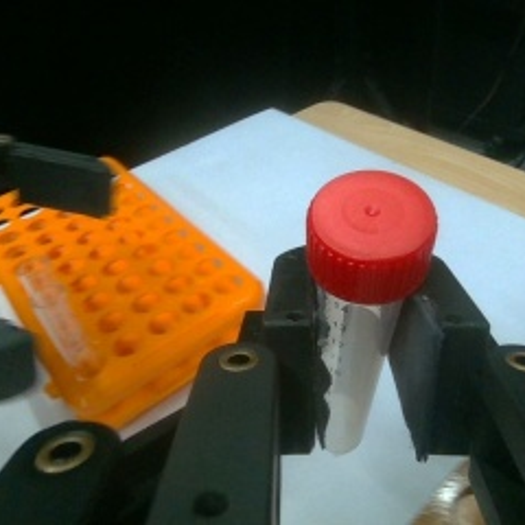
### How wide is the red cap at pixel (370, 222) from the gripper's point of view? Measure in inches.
0.8

